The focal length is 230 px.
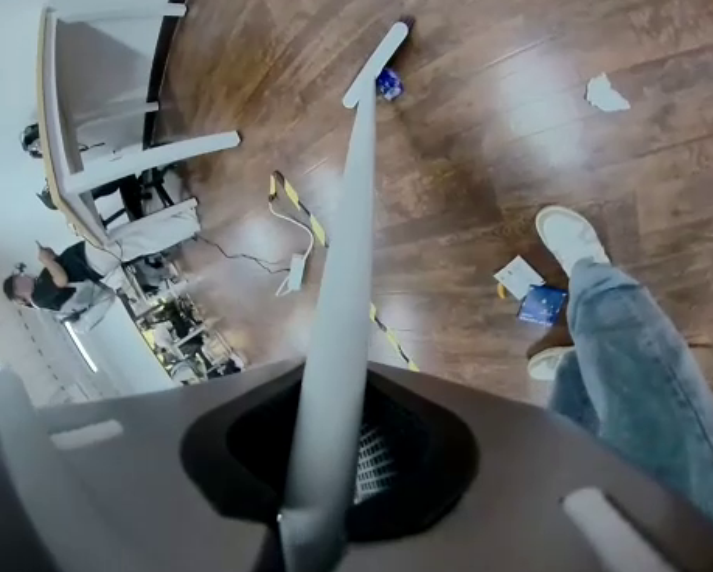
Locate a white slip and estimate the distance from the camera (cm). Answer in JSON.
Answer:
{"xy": [519, 274], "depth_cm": 53.9}

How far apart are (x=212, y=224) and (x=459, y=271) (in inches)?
63.08

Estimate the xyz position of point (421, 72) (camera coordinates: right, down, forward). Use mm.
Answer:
(159, -469, 386)

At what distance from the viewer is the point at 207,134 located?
0.945 meters

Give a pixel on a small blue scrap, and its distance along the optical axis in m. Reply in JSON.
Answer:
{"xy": [386, 84], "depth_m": 0.425}

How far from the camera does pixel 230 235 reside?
135.3 centimetres

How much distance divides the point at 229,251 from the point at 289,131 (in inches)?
43.26

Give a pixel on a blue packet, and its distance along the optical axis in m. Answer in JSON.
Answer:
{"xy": [541, 306], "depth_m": 0.545}

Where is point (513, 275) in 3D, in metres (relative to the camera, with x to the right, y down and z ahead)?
(0.402, -0.014, 0.549)

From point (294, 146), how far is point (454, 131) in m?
0.533

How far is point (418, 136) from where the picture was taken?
483 mm

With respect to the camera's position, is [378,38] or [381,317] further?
[381,317]

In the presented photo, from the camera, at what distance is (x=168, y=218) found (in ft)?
4.590

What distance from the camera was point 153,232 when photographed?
1.339 meters

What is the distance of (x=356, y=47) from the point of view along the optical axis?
0.407 metres

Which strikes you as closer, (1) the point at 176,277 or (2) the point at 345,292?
(2) the point at 345,292

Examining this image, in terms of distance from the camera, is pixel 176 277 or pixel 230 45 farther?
pixel 176 277

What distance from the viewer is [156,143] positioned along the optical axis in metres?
1.480

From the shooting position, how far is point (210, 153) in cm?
101.5

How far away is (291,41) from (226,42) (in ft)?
1.411

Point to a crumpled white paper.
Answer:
(605, 90)
